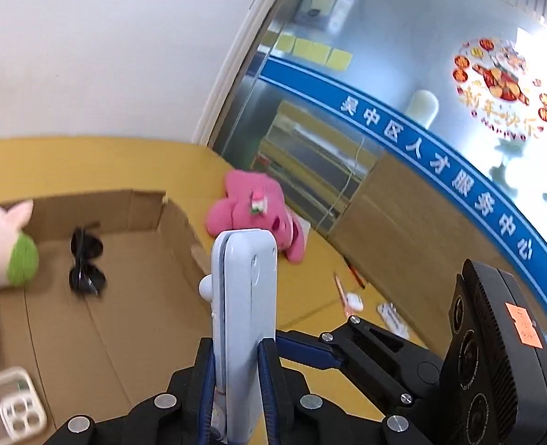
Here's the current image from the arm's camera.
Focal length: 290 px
The z-distance from the camera to the spot at (x=429, y=96) is 65.7 centimetres.
The z-distance from the camera to the spot at (x=174, y=92) is 88.0 centimetres.
The z-distance from the camera to the spot at (x=361, y=223) is 81.6 centimetres.
The z-distance from the camera to the spot at (x=437, y=72) is 63.1 centimetres.
